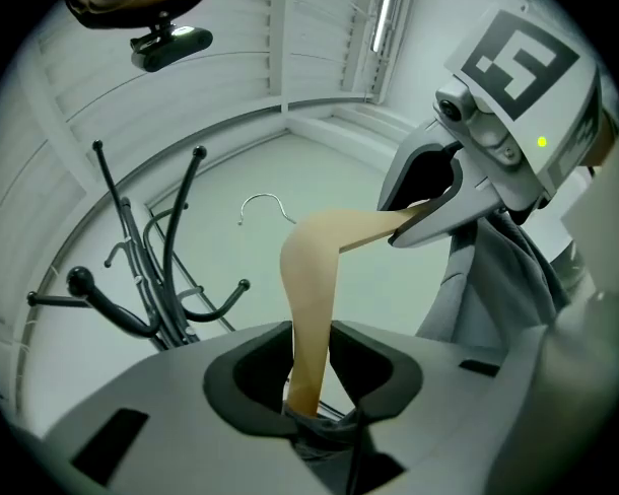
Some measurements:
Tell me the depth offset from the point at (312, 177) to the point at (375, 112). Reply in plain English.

The additional distance from the camera to the point at (375, 112), beyond the point at (312, 177), is 101.7 centimeters.

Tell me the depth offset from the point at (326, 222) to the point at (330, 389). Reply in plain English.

The additional distance from the camera to the point at (330, 389), beyond the point at (326, 222), is 33.6 centimeters.

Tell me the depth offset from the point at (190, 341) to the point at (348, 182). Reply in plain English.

The additional distance from the camera to the point at (348, 182), beyond the point at (190, 341), is 98.8 centimeters.

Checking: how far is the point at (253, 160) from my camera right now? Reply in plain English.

The camera is separated from the point at (253, 160) by 116.9 centimeters.

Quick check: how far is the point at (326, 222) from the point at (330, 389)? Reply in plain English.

In the real scene, the point at (326, 222) and the point at (330, 389) are separated by 66.3 centimeters, point to point.

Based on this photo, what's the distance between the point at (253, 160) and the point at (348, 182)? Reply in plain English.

The distance of the point at (253, 160) from the point at (348, 182) is about 82.3 centimeters.

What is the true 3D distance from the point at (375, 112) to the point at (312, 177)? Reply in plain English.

The distance separating the point at (375, 112) and the point at (312, 177) is roughly 249.9 centimeters.

